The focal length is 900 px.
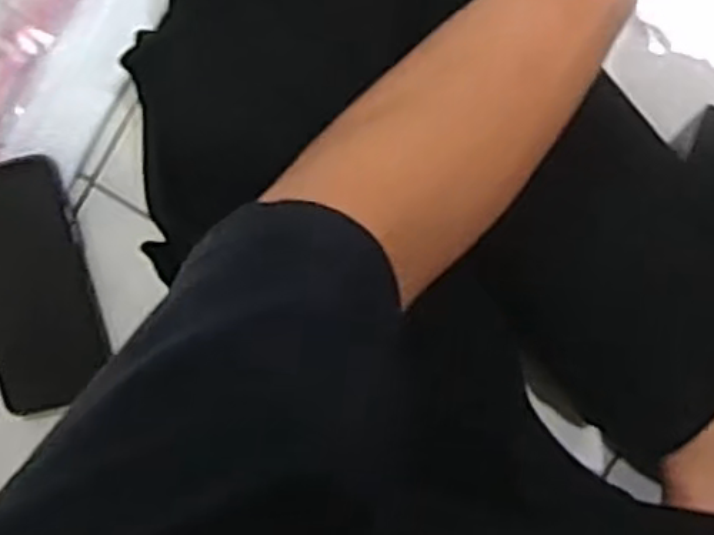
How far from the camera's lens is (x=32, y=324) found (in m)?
0.645

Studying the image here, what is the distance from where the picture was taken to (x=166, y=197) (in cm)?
49.5

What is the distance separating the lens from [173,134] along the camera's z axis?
0.476 meters

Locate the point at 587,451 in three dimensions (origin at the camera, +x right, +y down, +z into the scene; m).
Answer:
(0.157, 0.121, 0.619)

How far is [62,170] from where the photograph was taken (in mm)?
619

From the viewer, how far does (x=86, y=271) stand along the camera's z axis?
2.099ft

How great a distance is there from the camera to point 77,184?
24.58 inches

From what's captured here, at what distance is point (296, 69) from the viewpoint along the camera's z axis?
0.436 meters

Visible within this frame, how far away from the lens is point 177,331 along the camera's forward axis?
0.991 feet

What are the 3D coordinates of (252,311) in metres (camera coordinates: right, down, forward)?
(-0.034, 0.013, 0.311)

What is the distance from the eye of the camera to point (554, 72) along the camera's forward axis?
0.376 m

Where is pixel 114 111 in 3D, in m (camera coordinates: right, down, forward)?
(-0.161, -0.107, 0.615)
